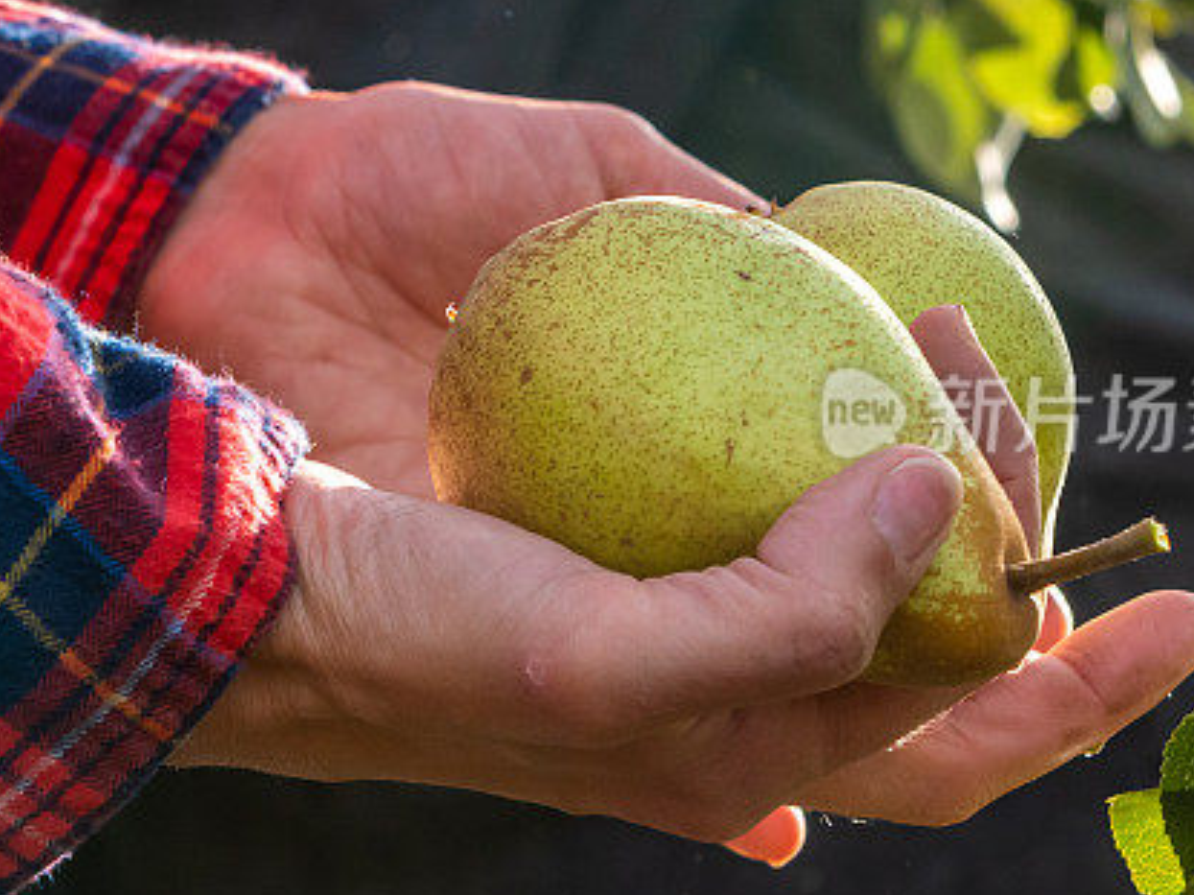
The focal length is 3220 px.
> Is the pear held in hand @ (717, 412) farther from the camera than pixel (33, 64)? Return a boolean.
False
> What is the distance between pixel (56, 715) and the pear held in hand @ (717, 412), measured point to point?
10.0 cm.
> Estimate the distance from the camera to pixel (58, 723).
41.1 cm.
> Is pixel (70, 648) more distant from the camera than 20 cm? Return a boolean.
True
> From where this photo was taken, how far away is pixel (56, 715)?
41.0 cm.
